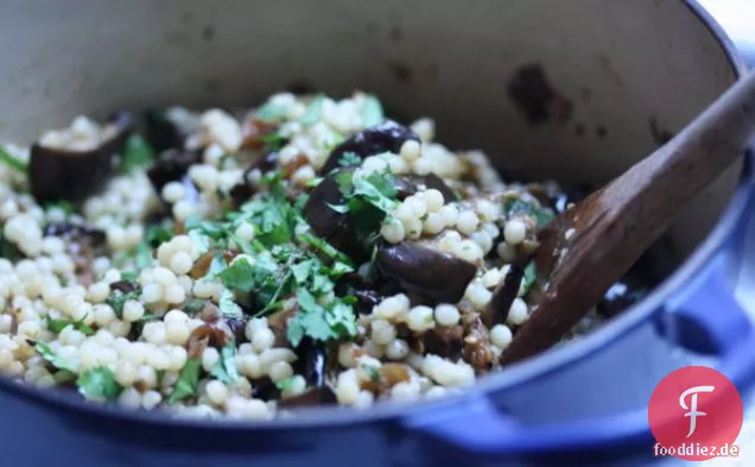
Question: Pick the nearer of the dark purple eggplant chunk @ (75, 166) and the chopped cilantro leaf @ (319, 320).
1) the chopped cilantro leaf
2) the dark purple eggplant chunk
Answer: 1)

Question: Edge to edge, how wide is the dark purple eggplant chunk @ (75, 166)?
1) 27 mm
2) 57 mm
Answer: 1)

Question: What's the end-to-end length of the dark purple eggplant chunk @ (75, 166)?
1) 160 mm
2) 41 mm
3) 81 mm
4) 318 mm
Answer: 2)

